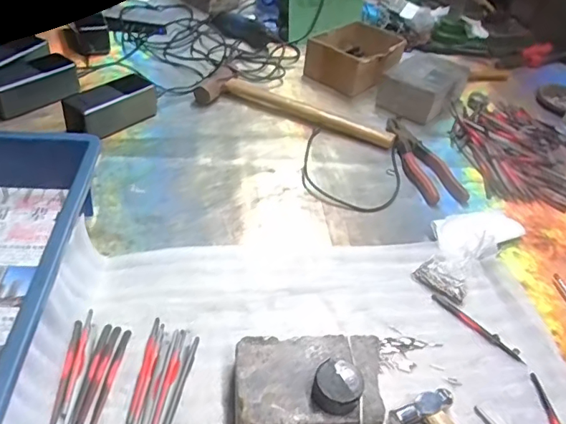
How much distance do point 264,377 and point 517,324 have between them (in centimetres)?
28.4

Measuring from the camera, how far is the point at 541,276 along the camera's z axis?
1.957 feet

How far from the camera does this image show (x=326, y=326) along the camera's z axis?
0.509 metres

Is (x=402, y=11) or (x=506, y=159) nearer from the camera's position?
(x=506, y=159)

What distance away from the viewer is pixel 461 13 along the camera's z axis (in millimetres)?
1174

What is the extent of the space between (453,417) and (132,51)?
0.808m

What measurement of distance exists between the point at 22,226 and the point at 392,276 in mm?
416

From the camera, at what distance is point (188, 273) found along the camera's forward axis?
0.527 m

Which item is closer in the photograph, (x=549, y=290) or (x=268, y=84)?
(x=549, y=290)

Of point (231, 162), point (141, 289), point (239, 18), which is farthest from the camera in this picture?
point (239, 18)

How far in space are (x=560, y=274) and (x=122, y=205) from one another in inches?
20.81

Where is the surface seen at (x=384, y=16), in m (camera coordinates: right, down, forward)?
(0.231, -0.446, 1.151)

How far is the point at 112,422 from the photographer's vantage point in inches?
16.14

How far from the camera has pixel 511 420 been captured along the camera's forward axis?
44.9cm

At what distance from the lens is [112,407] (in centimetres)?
42.0

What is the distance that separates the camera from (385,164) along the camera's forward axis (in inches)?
29.49

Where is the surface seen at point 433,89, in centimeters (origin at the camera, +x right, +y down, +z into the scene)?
(25.0, -20.3, 83.9)

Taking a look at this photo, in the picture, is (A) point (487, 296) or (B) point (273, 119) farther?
(B) point (273, 119)

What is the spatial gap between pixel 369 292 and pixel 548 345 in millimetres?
186

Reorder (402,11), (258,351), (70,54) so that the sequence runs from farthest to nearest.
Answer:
(402,11), (70,54), (258,351)

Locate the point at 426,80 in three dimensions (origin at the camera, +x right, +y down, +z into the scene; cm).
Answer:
(24.2, -22.1, 85.2)

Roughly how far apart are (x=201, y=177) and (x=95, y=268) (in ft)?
0.684

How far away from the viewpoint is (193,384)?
0.442 metres
